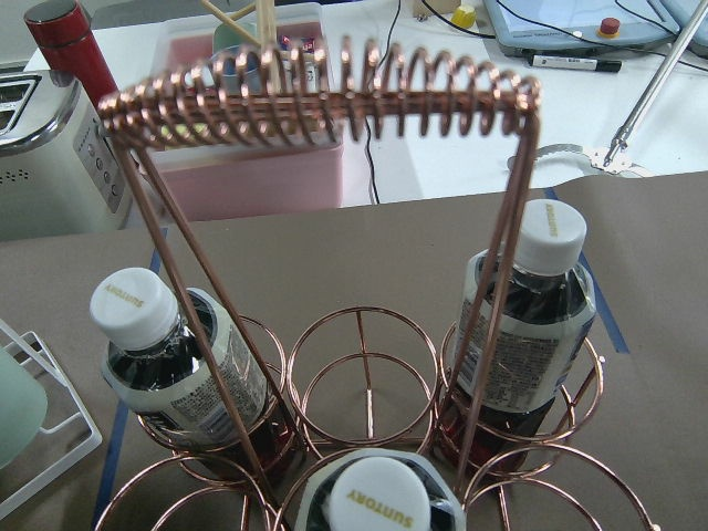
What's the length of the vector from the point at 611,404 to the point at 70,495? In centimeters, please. It comes to 40.2 centimeters.
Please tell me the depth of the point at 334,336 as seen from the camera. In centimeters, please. Estimated at 43.9 centimeters.
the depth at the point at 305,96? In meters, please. 0.099 meters.
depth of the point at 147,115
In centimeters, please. Estimated at 10.4 centimeters.
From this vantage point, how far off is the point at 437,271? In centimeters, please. About 47.4 centimeters from the camera.
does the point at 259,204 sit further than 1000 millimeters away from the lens No.
